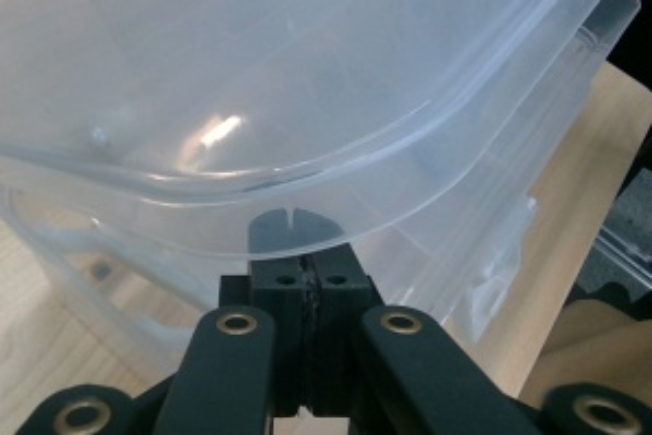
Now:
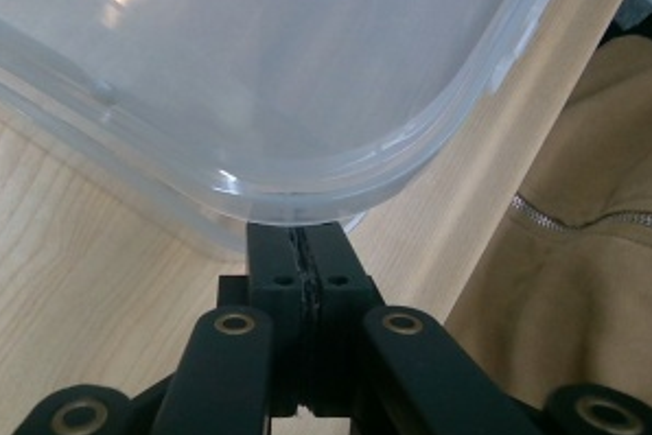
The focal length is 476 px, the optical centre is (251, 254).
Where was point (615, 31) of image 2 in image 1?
[579, 293]
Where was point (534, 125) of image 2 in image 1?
[516, 369]
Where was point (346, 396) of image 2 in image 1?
on the gripper
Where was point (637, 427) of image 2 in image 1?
on the gripper
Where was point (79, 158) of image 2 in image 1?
[127, 350]
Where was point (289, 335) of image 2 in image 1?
on the gripper
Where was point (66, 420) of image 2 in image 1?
on the gripper
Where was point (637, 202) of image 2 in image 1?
out of view
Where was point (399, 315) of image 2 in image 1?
on the gripper
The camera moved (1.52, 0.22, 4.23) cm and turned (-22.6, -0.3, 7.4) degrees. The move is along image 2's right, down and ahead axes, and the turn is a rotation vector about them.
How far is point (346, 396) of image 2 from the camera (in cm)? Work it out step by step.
Match in image 1: it moves with the camera, so can't triangulate
Depth by eye ≈ 8.8 cm
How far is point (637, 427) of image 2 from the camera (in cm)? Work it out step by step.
Match in image 1: it moves with the camera, so can't triangulate
Depth by eye ≈ 5.6 cm
